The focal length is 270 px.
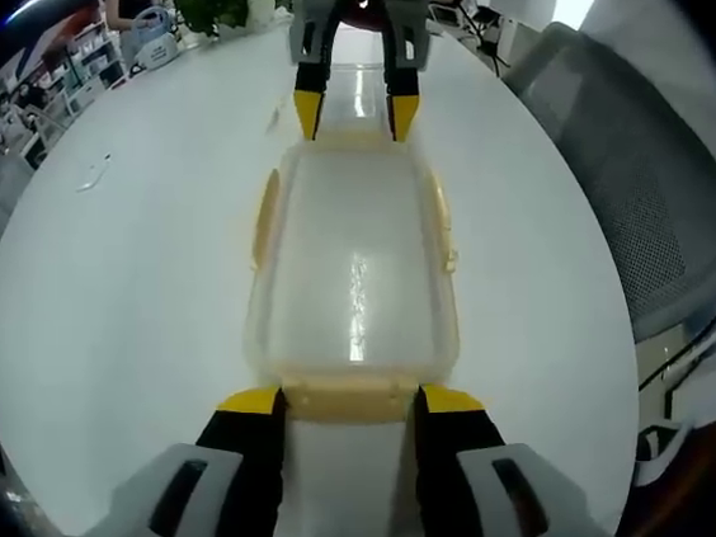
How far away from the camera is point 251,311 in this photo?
139 mm

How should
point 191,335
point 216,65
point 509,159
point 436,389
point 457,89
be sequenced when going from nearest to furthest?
1. point 436,389
2. point 191,335
3. point 509,159
4. point 457,89
5. point 216,65

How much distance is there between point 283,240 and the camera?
158mm

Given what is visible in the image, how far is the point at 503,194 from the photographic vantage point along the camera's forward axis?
186 millimetres

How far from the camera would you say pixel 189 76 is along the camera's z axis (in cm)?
33.3

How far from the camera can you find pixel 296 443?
0.362 ft

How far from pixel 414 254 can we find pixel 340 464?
4.78 inches

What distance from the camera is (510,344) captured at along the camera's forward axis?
0.133 m

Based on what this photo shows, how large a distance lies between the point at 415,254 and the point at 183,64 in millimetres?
705

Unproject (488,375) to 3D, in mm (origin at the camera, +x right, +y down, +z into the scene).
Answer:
(70, 58, 126)

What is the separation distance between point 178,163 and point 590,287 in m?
0.377

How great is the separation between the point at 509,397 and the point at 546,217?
14.5 cm

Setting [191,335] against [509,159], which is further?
[509,159]

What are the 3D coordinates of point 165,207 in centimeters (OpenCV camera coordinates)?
(-16.0, -5.0, 17.8)

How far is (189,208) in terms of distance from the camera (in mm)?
176

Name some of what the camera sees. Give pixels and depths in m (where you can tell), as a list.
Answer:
- end latch (347, 401): 0.112 m
- small scrap (93, 178)
- grey mesh chair (645, 172)
- white table (125, 286)
- clear plastic container (353, 260)

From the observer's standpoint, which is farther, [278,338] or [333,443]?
[278,338]

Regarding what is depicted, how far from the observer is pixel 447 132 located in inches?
8.71
